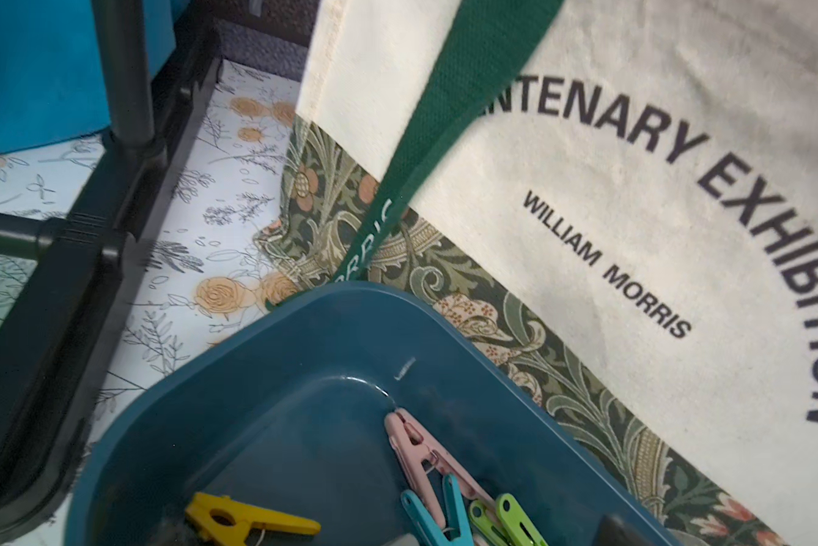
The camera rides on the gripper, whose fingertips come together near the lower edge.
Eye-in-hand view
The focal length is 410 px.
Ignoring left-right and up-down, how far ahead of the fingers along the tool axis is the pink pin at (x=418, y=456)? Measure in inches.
Approximately 3.7 inches.
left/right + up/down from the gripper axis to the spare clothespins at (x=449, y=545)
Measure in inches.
The gripper should go 1.1 inches right and 3.3 inches down.
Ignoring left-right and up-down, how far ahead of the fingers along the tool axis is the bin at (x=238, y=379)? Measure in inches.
Approximately 3.2 inches.
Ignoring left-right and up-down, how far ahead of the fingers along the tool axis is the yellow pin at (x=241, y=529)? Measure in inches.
Approximately 2.0 inches.
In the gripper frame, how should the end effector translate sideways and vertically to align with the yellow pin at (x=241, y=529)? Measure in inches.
To center the yellow pin at (x=241, y=529) on the tool axis, the gripper moves 2.4 inches left and 2.6 inches down.
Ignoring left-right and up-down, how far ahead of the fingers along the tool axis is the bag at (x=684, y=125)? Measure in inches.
Approximately 3.3 inches.
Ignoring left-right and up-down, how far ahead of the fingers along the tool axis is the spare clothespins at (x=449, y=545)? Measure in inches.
Approximately 2.3 inches.
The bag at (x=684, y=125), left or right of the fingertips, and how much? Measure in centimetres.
From here, 9.6 centimetres right.
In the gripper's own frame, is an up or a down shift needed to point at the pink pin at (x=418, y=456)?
In the gripper's frame, pointing straight at the pink pin at (x=418, y=456) requires the gripper to move down.
